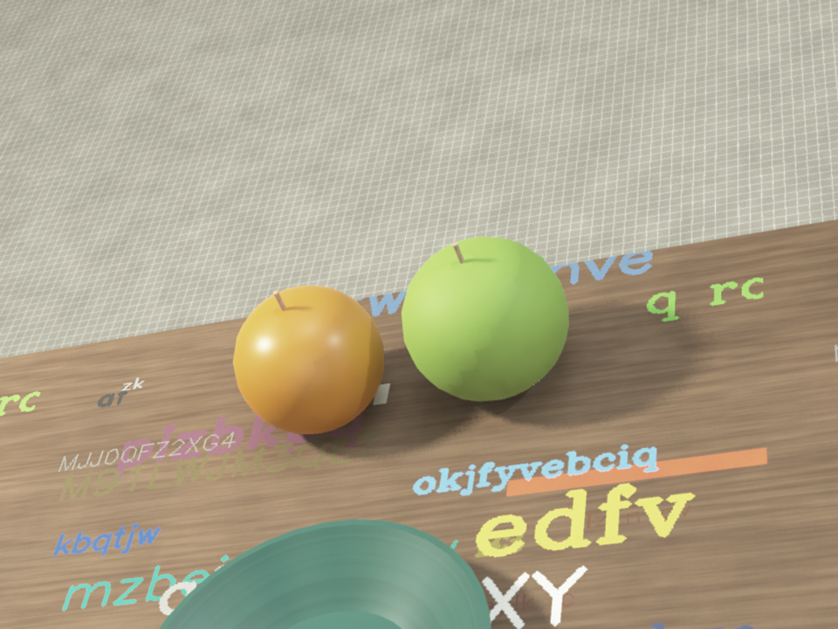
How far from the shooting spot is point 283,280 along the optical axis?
2056 millimetres

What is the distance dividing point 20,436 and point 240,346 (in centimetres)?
15.8

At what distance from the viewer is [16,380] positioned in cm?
89.9

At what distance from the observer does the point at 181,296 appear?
2.099 m

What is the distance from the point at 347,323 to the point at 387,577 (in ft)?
0.395

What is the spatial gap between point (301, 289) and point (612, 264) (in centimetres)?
14.8

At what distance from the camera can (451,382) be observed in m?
0.742

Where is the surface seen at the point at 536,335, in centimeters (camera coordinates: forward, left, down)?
(73.1, -4.9, 0.9)

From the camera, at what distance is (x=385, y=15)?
2.444 meters

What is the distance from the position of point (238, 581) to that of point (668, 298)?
0.229 meters

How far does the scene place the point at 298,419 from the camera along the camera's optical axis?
761 mm

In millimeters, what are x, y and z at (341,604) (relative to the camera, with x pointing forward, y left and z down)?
(702, 31, 117)

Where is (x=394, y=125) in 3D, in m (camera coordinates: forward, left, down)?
(2.226, 0.031, -0.241)

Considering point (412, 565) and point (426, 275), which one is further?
point (426, 275)

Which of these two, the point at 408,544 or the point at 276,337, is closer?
the point at 408,544

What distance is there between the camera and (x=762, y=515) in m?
0.673

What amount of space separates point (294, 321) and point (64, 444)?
160 mm

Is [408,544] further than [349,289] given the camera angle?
No

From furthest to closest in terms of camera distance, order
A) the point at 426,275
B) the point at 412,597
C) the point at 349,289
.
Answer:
the point at 349,289 → the point at 426,275 → the point at 412,597

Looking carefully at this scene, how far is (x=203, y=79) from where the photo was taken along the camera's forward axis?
2.477 m

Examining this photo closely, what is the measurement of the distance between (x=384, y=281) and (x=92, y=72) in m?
0.823

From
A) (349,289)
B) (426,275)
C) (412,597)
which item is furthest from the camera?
(349,289)

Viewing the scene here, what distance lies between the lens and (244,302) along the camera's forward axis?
2.048 m
